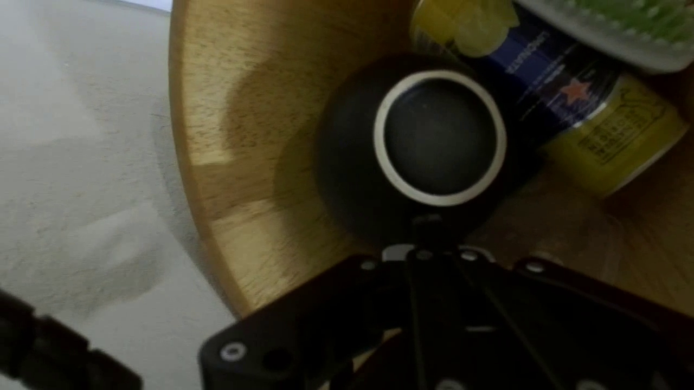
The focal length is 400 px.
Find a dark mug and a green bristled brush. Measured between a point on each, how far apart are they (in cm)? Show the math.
Dark mug: pixel (420, 156), depth ≈ 17.1 cm
Green bristled brush: pixel (640, 30), depth ≈ 17.1 cm
Difference in the image plane ≈ 10.9 cm
Depth difference = 17.1 − 17.1 = 0.0 cm
Distance = √(difference in the image plane² + depth difference²) = √(10.9² + 0.0²) = 10.9 cm
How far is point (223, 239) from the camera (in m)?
0.231
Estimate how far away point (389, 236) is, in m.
0.182
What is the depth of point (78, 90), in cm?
33.2
